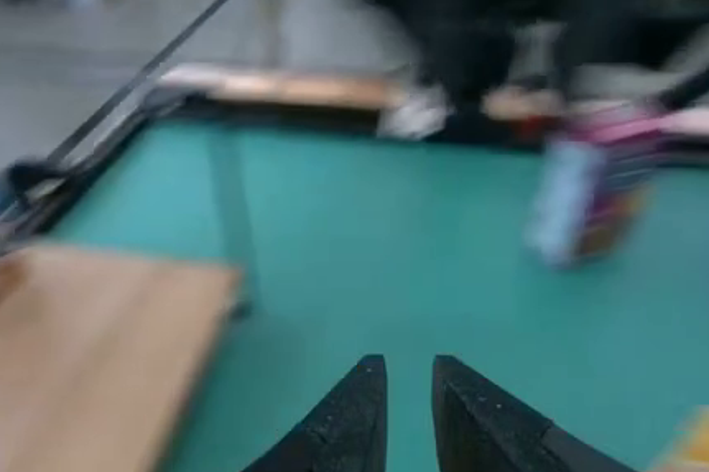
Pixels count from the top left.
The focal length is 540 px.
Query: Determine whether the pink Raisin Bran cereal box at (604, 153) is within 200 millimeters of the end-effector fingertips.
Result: no
